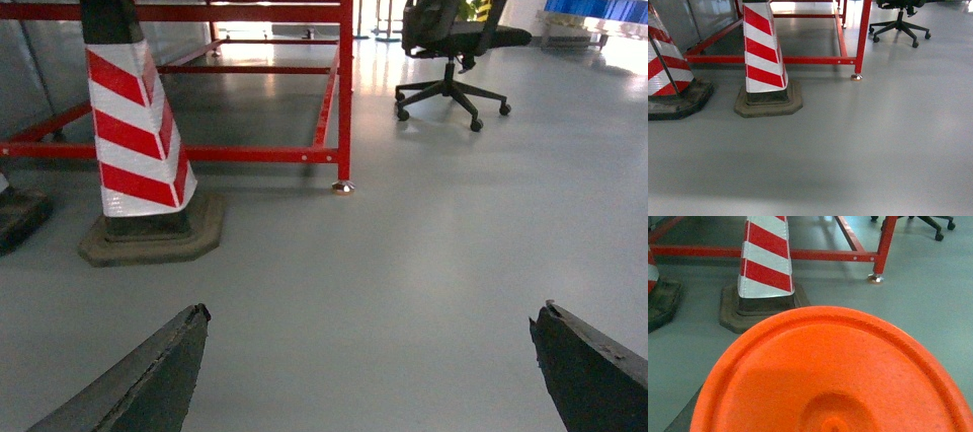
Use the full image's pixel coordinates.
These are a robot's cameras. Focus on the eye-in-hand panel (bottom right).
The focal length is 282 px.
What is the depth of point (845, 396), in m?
0.079
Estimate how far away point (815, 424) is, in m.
0.076
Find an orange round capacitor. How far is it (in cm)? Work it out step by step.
Position in the image: (834, 389)
Edge pixels: (703, 384), (955, 384)
Apparent size = 955 - 703 = 252 px
True size ≈ 7.0 cm
Depth = focal length × true size / apparent size = 282 × 7.0 / 252 = 7.8 cm
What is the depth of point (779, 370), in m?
0.084
